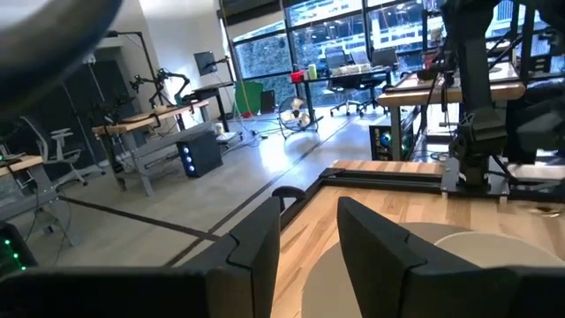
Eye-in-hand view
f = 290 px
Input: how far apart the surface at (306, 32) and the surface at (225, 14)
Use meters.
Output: About 1.64 m
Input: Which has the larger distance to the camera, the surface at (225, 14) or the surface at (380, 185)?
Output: The surface at (225, 14)
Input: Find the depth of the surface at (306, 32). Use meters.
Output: About 4.69 m
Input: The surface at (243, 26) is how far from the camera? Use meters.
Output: About 5.15 m
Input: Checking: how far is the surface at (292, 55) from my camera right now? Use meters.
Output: About 4.87 m
